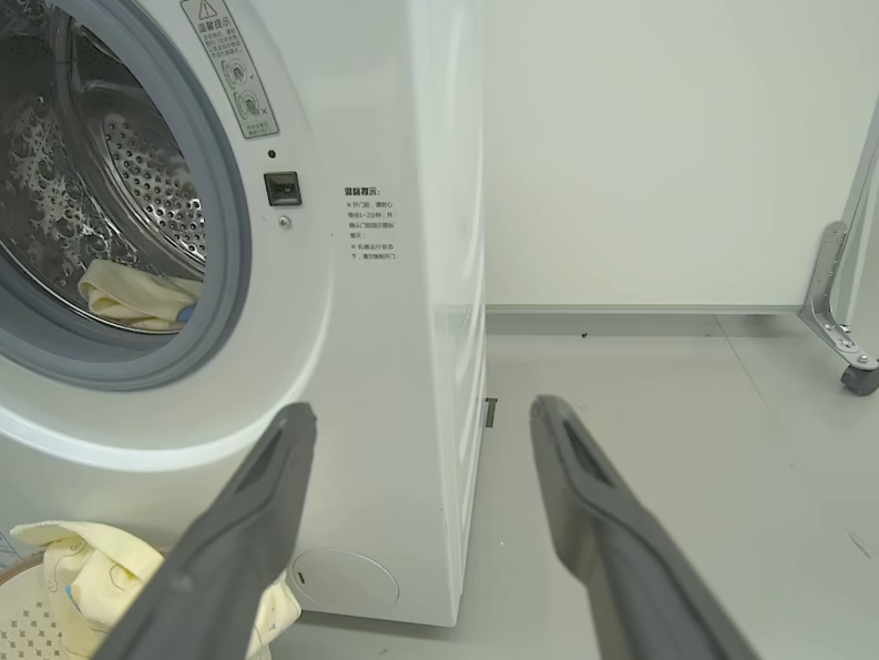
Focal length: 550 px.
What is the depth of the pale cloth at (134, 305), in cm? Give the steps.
Actual size ≈ 5.6 cm
Edges: (130, 325), (142, 272)
Size in the image = √((142 − 130)² + (325 − 272)²) = 54 px
Depth = focal length × actual size / size in the image = 550 × 5.6 / 54 = 57.0 cm
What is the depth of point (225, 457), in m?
0.473
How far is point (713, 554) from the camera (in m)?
0.648
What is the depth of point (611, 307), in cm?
104.8
